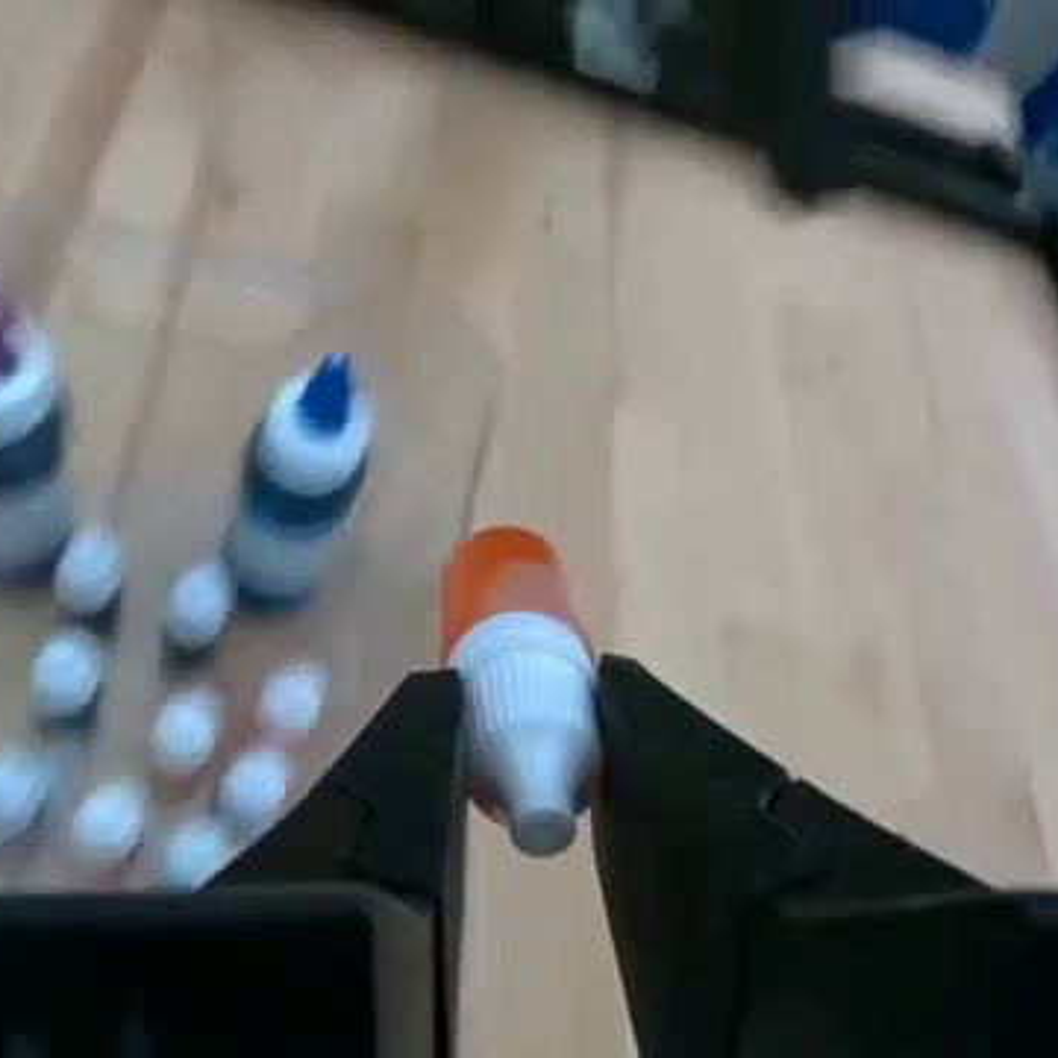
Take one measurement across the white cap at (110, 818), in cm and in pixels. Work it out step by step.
Real size ≈ 2.2 cm
Endpoints: (110, 783), (110, 865)
Size in the image = 865 − 783 = 82 px
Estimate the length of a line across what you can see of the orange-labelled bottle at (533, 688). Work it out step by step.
Real size ≈ 1.4 cm
Endpoints: (464, 705), (593, 674)
Size in the image = √((593 − 464)² + (705 − 674)²) = 133 px
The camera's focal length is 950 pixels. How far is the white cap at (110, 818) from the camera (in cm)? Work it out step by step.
Distance from the camera = focal length × real size ÷ size in the image = 950 × 2.2 ÷ 82 = 25.5 cm
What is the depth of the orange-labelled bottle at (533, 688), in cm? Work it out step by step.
Distance from the camera = focal length × real size ÷ size in the image = 950 × 1.4 ÷ 133 = 10.0 cm
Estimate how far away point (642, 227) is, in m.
0.488
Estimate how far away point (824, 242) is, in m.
0.532
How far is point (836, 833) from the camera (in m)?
0.066
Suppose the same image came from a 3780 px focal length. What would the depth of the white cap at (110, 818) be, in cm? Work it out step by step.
Distance from the camera = focal length × real size ÷ size in the image = 3780 × 2.2 ÷ 82 = 101.4 cm
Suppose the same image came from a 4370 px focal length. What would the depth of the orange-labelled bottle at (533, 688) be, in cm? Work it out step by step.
Distance from the camera = focal length × real size ÷ size in the image = 4370 × 1.4 ÷ 133 = 46.0 cm
